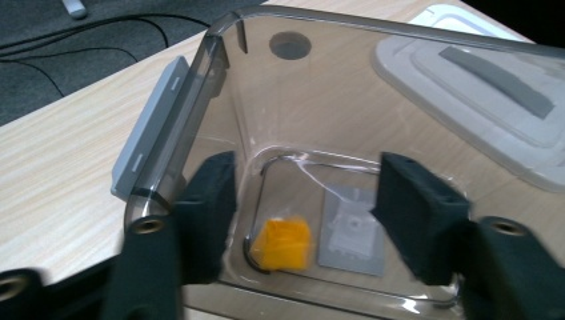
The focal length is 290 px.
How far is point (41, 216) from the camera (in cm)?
23.6
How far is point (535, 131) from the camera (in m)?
0.197
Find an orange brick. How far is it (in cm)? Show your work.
Position in the image: (287, 243)
Edges: (281, 219), (281, 270)
Size in the image = 270 - 219 = 51 px
Real size ≈ 3.8 cm
Depth = focal length * real size / size in the image = 290 * 3.8 / 51 = 21.6 cm
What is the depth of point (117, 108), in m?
0.293
